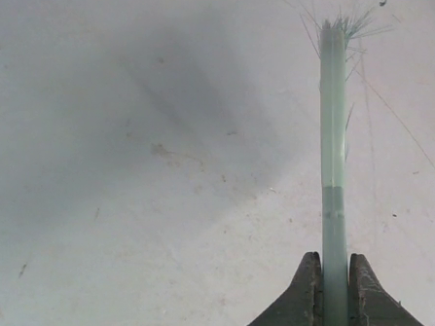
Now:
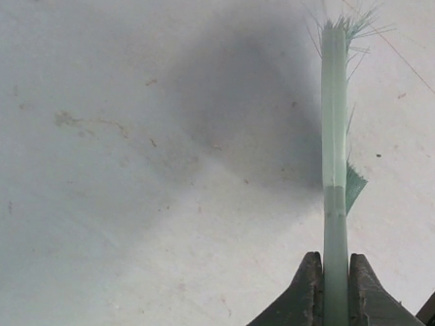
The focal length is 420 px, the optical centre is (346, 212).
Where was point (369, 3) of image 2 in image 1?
[399, 103]
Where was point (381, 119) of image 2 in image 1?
[399, 188]
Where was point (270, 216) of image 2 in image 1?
[304, 251]
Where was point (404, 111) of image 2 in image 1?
[416, 184]
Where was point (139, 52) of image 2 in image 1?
[227, 110]
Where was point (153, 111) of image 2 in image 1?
[228, 155]
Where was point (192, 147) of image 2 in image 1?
[253, 187]
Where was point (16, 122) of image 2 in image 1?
[120, 146]
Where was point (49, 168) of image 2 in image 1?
[136, 186]
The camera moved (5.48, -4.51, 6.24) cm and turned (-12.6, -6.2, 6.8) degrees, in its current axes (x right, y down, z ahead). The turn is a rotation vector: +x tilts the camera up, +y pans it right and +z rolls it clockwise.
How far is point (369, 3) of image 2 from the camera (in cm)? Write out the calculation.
Same point in image 1: (399, 103)
Lens distortion: small
Without the rotation = (399, 103) rotated by (12.6, 6.2, -6.8) degrees = (432, -16)
Disparity in x = 432 - 369 = 63 px
Pixels from centre = 432 - 346 = 86 px
Depth = (focal length * move right - pixels from centre * move ahead) / disparity = (420 * 5.48 - 86 * 6.24) / 63 = (2301.6 - 536.64) / 63 = 1764.96 / 63 = 28.0 cm
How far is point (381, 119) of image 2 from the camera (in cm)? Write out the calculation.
Same point in image 1: (399, 188)
Lens distortion: small
Without the rotation = (399, 188) rotated by (12.6, 6.2, -6.8) degrees = (440, 82)
Disparity in x = 440 - 381 = 59 px
Pixels from centre = 440 - 346 = 94 px
Depth = (focal length * move right - pixels from centre * move ahead) / disparity = (420 * 5.48 - 94 * 6.24) / 59 = (2301.6 - 586.56) / 59 = 1715.04 / 59 = 29.1 cm
